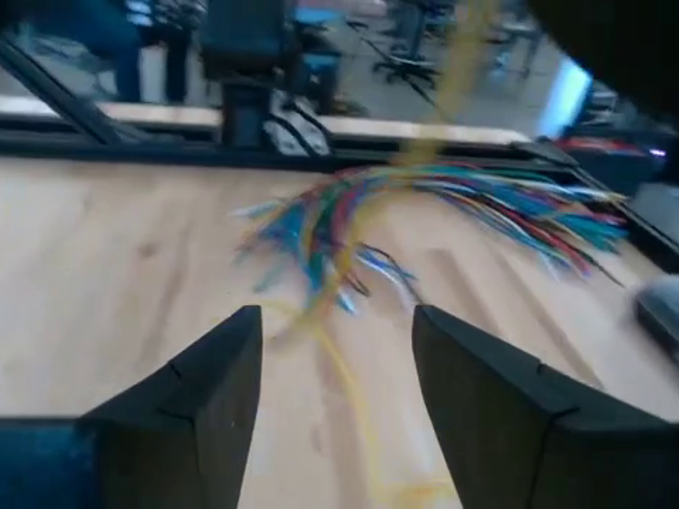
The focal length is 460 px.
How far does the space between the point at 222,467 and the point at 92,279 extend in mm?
268

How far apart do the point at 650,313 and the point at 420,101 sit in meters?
3.13

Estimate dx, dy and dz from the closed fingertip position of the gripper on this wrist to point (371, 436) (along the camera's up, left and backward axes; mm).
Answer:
(-73, -15, -122)

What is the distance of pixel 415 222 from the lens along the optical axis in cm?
41.7

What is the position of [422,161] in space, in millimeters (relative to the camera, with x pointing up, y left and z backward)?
(98, -85, -492)

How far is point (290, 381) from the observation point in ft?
0.82

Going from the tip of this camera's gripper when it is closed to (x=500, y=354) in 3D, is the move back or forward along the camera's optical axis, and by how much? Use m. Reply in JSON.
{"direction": "back", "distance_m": 0.028}

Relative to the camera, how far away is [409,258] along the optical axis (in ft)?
1.21

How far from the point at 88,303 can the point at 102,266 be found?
3.9cm

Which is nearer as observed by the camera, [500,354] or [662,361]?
[500,354]

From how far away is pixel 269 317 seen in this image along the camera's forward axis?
11.41 inches

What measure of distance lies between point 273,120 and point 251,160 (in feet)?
0.15

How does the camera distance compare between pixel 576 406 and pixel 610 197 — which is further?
pixel 610 197

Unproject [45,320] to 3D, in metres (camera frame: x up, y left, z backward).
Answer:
(-0.039, 0.175, -0.258)

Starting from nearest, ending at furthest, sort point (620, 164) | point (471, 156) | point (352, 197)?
point (352, 197) → point (471, 156) → point (620, 164)

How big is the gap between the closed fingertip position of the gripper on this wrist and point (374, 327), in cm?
19.1

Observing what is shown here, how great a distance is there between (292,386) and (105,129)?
0.33 metres

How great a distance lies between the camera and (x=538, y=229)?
42.2 centimetres

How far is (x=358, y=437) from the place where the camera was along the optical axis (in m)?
0.23

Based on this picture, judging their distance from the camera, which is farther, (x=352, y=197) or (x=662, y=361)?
(x=352, y=197)

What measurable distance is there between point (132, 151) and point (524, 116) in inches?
128.44

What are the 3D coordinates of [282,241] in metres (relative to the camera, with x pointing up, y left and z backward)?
(0.011, 0.045, -0.356)

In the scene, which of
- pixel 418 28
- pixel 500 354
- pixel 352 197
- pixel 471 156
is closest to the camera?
pixel 500 354

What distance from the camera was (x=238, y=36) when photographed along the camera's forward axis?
1.283 ft

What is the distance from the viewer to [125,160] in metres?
0.43

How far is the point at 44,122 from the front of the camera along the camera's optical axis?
1.447 feet

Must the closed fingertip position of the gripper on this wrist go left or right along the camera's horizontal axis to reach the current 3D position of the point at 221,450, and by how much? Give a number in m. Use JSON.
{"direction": "left", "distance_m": 0.018}
